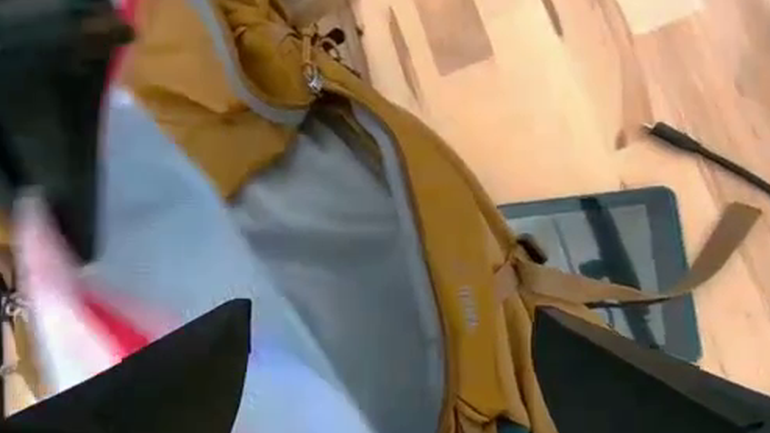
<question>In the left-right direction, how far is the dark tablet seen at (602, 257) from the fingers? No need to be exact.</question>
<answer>Right by 16 centimetres.</answer>
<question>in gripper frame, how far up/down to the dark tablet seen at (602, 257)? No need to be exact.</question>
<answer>Down by 6 centimetres.</answer>
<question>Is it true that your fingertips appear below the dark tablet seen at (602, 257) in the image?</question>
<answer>Yes.</answer>
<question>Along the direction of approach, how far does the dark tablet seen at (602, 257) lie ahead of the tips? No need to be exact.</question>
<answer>20 centimetres.</answer>
